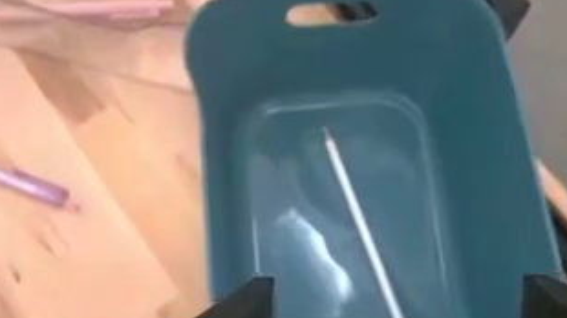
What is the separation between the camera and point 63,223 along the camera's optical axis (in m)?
0.427

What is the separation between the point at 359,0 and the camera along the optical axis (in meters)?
0.370

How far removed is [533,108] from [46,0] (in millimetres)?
1204

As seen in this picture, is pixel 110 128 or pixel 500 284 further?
pixel 110 128

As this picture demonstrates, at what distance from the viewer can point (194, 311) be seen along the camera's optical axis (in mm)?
403

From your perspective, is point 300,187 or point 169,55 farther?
point 169,55

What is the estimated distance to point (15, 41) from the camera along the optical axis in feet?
1.571

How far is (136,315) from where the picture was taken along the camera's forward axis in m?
0.403

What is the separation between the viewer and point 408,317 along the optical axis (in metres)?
0.395

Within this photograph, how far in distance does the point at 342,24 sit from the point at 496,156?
0.429 feet

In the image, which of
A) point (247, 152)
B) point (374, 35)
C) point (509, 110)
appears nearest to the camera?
point (509, 110)

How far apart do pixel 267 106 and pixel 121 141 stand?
110mm

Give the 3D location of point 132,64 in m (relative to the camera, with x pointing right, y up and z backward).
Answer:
(-0.113, 0.071, -0.471)

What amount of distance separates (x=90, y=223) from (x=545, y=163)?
1189mm

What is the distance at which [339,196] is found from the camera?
0.428 meters

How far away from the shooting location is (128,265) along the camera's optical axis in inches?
16.36

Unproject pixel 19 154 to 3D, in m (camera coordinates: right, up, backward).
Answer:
(-0.188, 0.002, -0.446)

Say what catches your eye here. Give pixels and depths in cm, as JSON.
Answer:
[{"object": "pink stick", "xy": [94, 6], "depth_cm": 48.9}, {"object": "bin", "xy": [505, 211], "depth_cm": 34.6}]
